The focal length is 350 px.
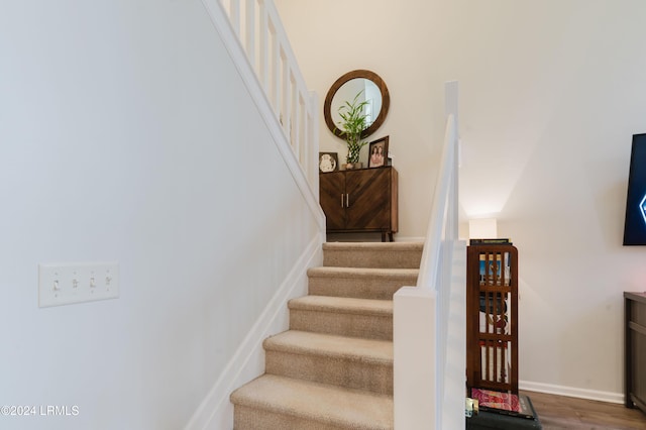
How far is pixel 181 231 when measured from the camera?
1.45 meters

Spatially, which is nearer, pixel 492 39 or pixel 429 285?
pixel 429 285

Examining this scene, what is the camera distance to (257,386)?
170 cm

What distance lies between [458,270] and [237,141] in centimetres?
143

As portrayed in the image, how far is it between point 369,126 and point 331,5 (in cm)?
150

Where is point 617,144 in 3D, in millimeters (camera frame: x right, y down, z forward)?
(2380, -567, 2822)

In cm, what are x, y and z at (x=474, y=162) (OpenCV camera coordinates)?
(144, -50, 330)

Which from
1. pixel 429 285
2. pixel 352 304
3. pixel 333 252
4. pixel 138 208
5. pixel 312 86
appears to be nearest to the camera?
pixel 429 285

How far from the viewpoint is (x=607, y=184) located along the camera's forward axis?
9.34 ft

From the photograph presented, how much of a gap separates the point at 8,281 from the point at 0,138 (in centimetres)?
37

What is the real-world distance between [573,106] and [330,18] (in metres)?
2.60

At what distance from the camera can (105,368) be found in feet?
3.74

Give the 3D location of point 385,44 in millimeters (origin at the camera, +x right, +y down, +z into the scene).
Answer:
(649, -1777, 3646)

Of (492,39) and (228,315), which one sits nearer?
(228,315)

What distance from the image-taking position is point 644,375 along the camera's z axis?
8.23 feet

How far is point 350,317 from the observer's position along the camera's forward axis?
196 centimetres

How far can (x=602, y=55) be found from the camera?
9.41ft

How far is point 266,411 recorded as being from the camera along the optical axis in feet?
5.05

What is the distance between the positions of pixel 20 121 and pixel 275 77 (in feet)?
4.92

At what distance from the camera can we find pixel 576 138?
9.64 ft

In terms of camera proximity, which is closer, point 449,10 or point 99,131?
point 99,131

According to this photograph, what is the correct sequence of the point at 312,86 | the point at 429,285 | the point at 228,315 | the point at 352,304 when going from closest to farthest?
1. the point at 429,285
2. the point at 228,315
3. the point at 352,304
4. the point at 312,86

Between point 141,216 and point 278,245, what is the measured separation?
926 mm
